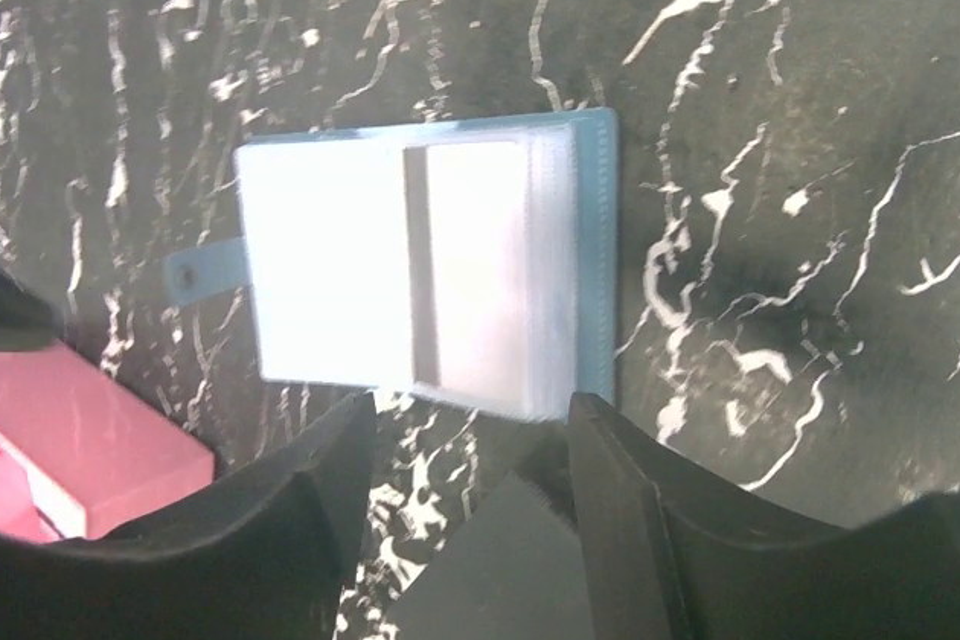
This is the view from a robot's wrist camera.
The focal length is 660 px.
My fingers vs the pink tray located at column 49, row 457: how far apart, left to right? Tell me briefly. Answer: Approximately 19.4 centimeters left.
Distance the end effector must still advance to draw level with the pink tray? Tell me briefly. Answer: Close to 6.9 centimeters.
